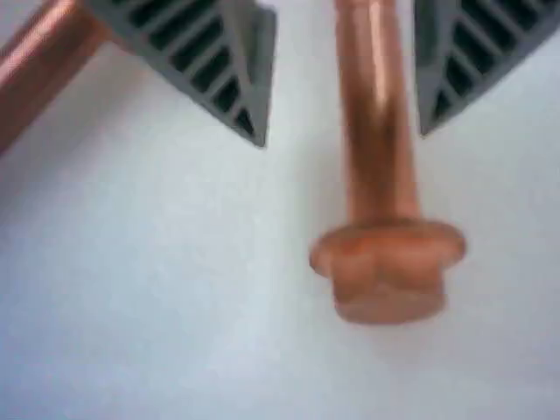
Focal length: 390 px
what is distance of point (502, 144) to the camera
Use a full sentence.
Measured from the camera, point (502, 144) is 140 millimetres away.
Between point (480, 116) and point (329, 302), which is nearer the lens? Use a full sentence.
Out of point (329, 302) and point (480, 116), closest to the camera is point (480, 116).
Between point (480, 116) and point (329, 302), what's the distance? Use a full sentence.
A straight line from point (480, 116) to point (329, 302) would be 88 millimetres long.
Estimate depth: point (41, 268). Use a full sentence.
The distance between the camera and point (41, 268) comes out to 154 millimetres.
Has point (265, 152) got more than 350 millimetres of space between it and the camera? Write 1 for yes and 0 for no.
0
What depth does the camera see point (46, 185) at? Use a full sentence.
The depth of point (46, 185) is 144 millimetres.
